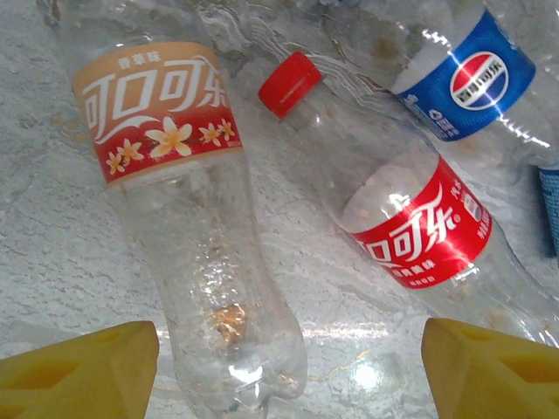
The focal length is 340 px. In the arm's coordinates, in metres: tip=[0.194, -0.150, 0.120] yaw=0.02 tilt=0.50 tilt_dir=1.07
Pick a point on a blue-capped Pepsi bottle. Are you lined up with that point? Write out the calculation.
Blue-capped Pepsi bottle: at (443, 54)
Where the gripper would land: (239, 267)
Gap right in the picture ≈ 0.090 m
Gap up in the picture ≈ 0.108 m
Picture right, in the arm's axes = (cos(yaw), sin(yaw)) = (cos(0.02), sin(0.02)) = (1.000, 0.020)
Picture up, in the arm's axes = (-sin(yaw), cos(yaw)) = (-0.020, 1.000)
Move = gap right * picture right + gap up * picture up = 0.090 * (1.000, 0.020) + 0.108 * (-0.020, 1.000) = (0.088, 0.110) m
Target = tip + move = (0.194, -0.150) + (0.088, 0.110) = (0.282, -0.040) m
Distance to move = sqrt(0.088^2 + 0.110^2) = 0.141 m
Lined up (within 0.02 m)? 0.141 >= 0.02, so no
